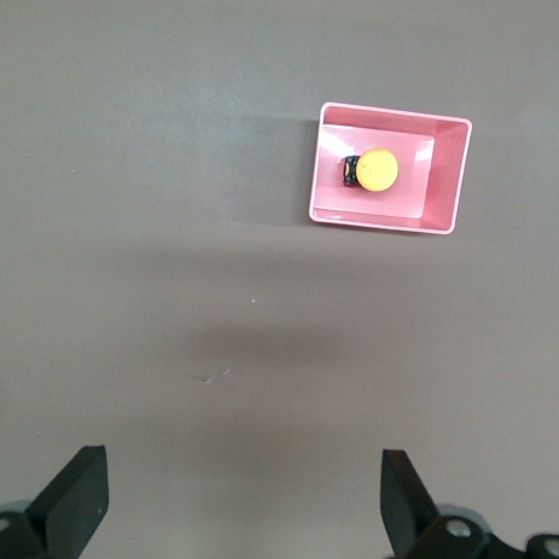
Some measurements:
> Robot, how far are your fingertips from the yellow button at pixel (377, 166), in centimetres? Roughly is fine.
Around 33 cm, I'd say.
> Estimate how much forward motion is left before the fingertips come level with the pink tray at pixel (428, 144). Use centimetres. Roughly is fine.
36 cm in the pointing direction.
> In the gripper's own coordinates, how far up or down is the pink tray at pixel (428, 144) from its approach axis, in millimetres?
The gripper should go 179 mm up.
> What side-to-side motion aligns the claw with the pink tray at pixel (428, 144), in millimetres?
I'd say 175 mm to the right.
